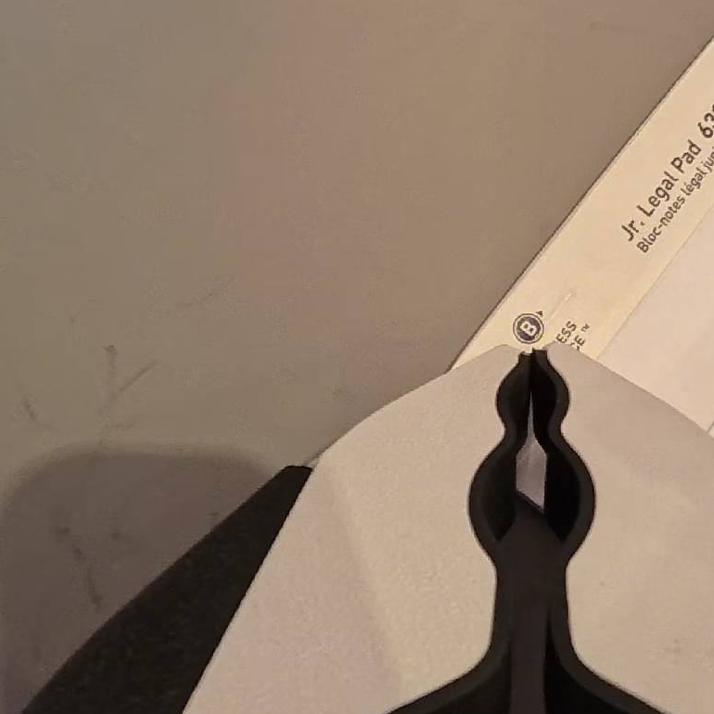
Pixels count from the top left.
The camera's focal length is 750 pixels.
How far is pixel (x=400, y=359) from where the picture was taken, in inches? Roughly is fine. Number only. 6
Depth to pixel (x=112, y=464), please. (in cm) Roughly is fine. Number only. 15
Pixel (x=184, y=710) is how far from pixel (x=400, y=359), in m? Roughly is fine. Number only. 0.09
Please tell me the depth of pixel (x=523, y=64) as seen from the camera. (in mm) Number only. 160
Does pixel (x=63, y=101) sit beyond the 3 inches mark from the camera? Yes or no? yes
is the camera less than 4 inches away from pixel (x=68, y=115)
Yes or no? no
